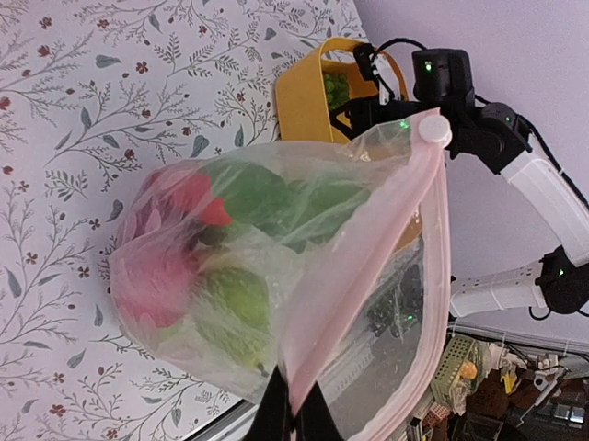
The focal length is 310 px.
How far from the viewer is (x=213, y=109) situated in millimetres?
385

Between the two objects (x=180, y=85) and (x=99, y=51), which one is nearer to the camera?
(x=99, y=51)

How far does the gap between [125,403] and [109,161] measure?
0.962 ft

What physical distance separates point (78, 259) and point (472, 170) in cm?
73.4

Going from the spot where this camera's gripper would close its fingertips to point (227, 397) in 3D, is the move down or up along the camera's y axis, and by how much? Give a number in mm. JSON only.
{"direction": "down", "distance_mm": 207}

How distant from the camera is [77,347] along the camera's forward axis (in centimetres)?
27.5

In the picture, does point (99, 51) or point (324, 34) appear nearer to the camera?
point (99, 51)

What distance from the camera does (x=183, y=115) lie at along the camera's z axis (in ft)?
1.18

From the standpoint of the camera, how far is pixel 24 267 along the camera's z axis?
243 millimetres

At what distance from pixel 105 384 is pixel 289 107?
0.43m

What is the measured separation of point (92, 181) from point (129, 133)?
0.07 metres

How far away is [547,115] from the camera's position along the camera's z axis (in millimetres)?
443

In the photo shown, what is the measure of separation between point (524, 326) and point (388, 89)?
71.6cm

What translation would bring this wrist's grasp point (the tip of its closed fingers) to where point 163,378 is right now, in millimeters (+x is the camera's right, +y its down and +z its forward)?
(-162, 152, 244)

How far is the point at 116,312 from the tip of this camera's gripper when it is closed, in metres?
0.30

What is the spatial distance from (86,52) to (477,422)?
4.16 m

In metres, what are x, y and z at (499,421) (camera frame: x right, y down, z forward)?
(2.322, 2.294, 2.457)

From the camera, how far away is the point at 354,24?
0.57 meters

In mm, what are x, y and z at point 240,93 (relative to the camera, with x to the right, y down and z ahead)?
(-71, -172, 411)

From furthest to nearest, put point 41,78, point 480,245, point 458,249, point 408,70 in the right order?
1. point 458,249
2. point 480,245
3. point 408,70
4. point 41,78

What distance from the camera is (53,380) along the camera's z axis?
0.825ft

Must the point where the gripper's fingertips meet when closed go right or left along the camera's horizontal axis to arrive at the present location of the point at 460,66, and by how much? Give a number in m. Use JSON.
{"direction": "right", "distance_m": 0.190}

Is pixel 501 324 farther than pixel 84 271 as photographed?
Yes

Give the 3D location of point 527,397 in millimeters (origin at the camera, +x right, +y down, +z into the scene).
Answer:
(2777, 2131, 2536)

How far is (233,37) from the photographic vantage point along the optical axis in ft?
1.31

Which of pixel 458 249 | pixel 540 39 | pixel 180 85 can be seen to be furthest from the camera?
pixel 458 249

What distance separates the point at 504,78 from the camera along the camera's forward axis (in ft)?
1.57
